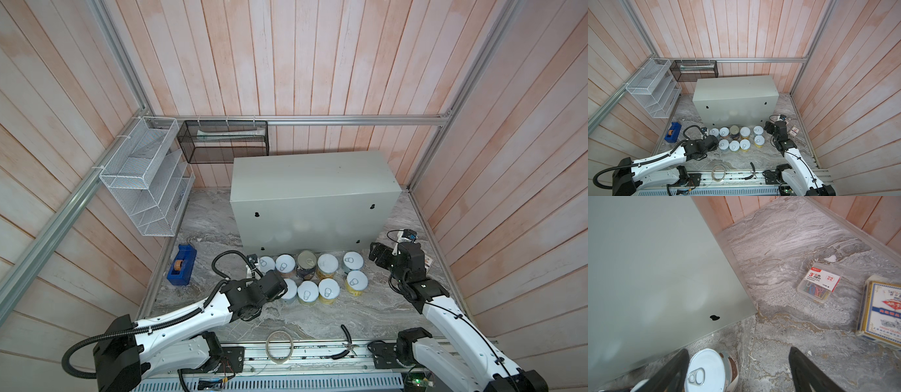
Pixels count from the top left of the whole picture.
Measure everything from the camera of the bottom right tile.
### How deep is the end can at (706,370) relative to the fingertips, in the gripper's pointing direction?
Roughly 4.1 centimeters ahead of the tips.

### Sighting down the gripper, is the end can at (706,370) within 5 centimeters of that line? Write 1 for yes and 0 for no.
0

